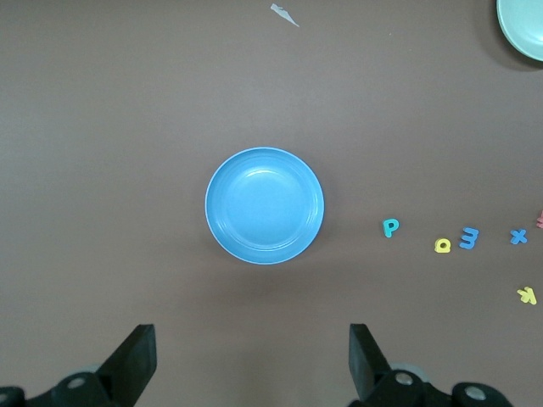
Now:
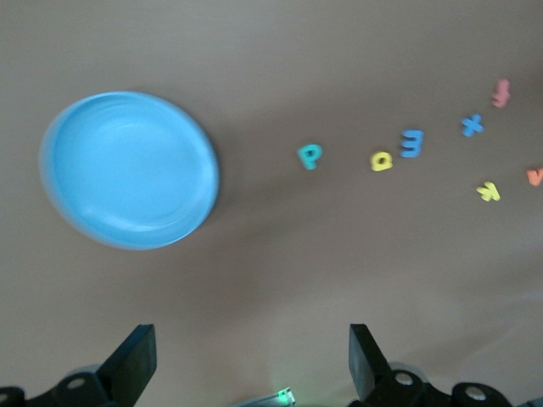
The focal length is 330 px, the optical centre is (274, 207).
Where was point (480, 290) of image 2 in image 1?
[512, 388]
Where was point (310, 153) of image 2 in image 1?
[391, 224]
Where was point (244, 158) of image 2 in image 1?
[342, 216]
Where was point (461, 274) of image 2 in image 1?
[494, 365]
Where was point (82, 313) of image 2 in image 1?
[176, 304]
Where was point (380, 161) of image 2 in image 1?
[441, 245]
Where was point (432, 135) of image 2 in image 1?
[485, 236]
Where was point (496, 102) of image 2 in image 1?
[540, 224]
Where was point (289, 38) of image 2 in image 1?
[396, 143]
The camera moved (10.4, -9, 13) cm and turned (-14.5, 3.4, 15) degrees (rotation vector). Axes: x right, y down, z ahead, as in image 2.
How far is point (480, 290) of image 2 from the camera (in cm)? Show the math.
Same point in image 1: (512, 388)
Lens distortion: small
Corrected for the turn = (512, 388) rotated by (14.5, -3.4, -15) degrees = (491, 231)
Disparity in y = 231 - 290 = -59 px
Pixels from centre = 231 - 207 = 24 px
Depth = (focal length * move down - pixels from centre * move ahead) / disparity = (330 * (-9) - 24 * 13) / (-59) = (-2970 - 312) / (-59) = -3282 / (-59) = 55.6 cm
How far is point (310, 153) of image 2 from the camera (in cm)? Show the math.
Same point in image 1: (391, 224)
Lens distortion: small
Corrected for the turn = (391, 224) rotated by (14.5, -3.4, -15) degrees = (362, 112)
Disparity in x = 362 - 310 = 52 px
Pixels from centre = 362 - 274 = 88 px
Depth = (focal length * move right - pixels from centre * move ahead) / disparity = (330 * 10.4 - 88 * 13) / 52 = (3432 - 1144) / 52 = 2288 / 52 = 44.0 cm
